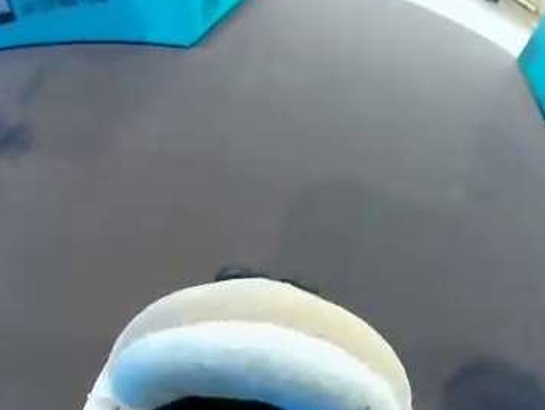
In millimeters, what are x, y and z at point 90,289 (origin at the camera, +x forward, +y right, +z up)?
(147, -96, -41)

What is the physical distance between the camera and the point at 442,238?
0.608 feet

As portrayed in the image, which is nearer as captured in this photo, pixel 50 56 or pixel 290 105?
pixel 290 105

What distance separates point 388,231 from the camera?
18.3 centimetres

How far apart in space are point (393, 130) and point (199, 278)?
0.175 m

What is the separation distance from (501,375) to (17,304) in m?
0.292

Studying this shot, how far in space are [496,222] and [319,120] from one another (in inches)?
5.91

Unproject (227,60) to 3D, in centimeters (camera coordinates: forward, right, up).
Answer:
(25.4, -3.7, 12.3)

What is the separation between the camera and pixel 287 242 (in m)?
0.172

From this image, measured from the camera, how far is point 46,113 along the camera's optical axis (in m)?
0.213

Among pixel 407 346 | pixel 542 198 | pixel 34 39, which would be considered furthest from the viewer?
pixel 34 39

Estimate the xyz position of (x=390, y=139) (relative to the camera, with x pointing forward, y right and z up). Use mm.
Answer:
(224, 85, 50)

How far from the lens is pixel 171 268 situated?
157 mm

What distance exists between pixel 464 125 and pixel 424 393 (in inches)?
8.97

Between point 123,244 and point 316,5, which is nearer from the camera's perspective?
point 123,244

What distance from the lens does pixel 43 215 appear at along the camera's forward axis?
16.6 centimetres

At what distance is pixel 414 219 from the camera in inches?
7.47

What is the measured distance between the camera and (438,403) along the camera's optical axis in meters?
0.132

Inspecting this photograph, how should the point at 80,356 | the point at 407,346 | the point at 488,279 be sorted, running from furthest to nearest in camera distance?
the point at 488,279 > the point at 407,346 > the point at 80,356

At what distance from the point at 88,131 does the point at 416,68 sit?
301 millimetres

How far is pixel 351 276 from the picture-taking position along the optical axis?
0.543ft

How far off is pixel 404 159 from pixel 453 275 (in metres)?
0.087
